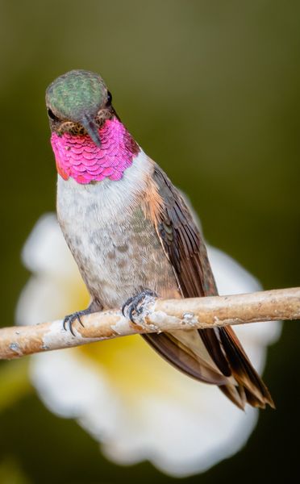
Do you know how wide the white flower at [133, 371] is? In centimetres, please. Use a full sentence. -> The white flower at [133, 371] is approximately 6.3 cm in width.
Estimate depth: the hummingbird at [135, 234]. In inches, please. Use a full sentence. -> In camera coordinates, the hummingbird at [135, 234] has a depth of 9.1 in.
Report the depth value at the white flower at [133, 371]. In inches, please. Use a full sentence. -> Relative to the camera, the white flower at [133, 371] sits at a depth of 10.2 in.
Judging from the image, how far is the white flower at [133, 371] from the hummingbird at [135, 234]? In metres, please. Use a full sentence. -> Measured in 3D, the distance from the white flower at [133, 371] to the hummingbird at [135, 234] is 0.041 m.
